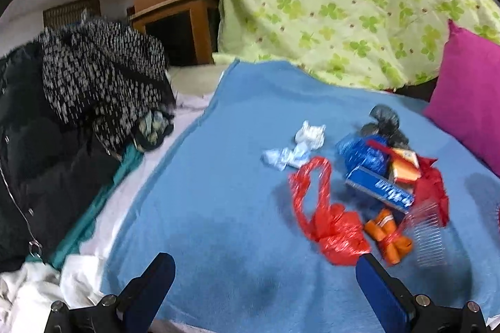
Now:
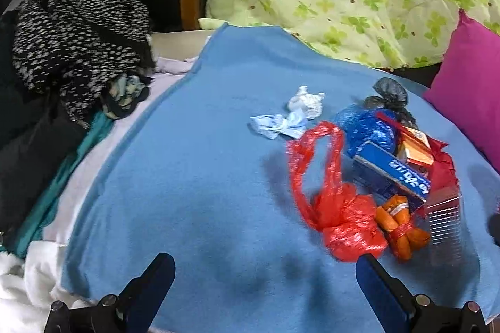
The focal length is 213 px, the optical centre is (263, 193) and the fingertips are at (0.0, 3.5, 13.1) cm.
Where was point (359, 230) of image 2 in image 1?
[346, 239]
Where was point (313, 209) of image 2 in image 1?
[311, 224]
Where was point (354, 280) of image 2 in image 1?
[349, 280]
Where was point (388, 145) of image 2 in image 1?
[378, 167]
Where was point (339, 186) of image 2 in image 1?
[328, 205]
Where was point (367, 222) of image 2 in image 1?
[353, 232]
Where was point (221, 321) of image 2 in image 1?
[239, 317]
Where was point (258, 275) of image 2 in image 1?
[268, 278]
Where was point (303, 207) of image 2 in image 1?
[303, 223]
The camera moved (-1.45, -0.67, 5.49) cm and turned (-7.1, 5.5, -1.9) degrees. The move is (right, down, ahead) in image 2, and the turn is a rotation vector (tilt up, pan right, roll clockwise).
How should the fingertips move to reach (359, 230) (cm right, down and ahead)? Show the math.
In image 1: (346, 239)
Lens distortion: small
Without the rotation = (346, 239) rotated by (7.1, -5.5, 1.9) degrees = (321, 213)
Parallax in x = 321 - 359 = -38 px
Pixels from centre = 321 - 263 = 58 px
Depth = (focal length × move right - pixels from centre × move ahead) / parallax = (213 × (-1.45) - 58 × 5.49) / (-38) = (-308.85 - 318.42) / (-38) = -627.27 / (-38) = 16.5 cm
Right of the camera ≈ 8.0 cm
Down from the camera ≈ 3.1 cm
From the fingertips = (right, down, depth) - fingertips = (8.0, 3.1, 16.5) - (0.0, 3.5, 13.1) = (8.0, -0.4, 3.4) cm
Between the fingers? no
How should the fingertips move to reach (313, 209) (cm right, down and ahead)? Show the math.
In image 1: (311, 224)
Lens distortion: small
Without the rotation = (311, 224) rotated by (7.1, -5.5, 1.9) degrees = (289, 198)
Parallax in x = 289 - 313 = -24 px
Pixels from centre = 289 - 263 = 26 px
Depth = (focal length × move right - pixels from centre × move ahead) / parallax = (213 × (-1.45) - 26 × 5.49) / (-24) = (-308.85 - 142.74) / (-24) = -451.59 / (-24) = 18.8 cm
Right of the camera = (x - centre x) × depth / focal length = (313 - 263) × 18.8 / 213 = 4.4 cm
Down from the camera = (y - centre y) × depth / focal length = (209 - 193) × 18.8 / 213 = 1.4 cm
From the fingertips = (right, down, depth) - fingertips = (4.4, 1.4, 18.8) - (0.0, 3.5, 13.1) = (4.4, -2.1, 5.7) cm
Between the fingers? no
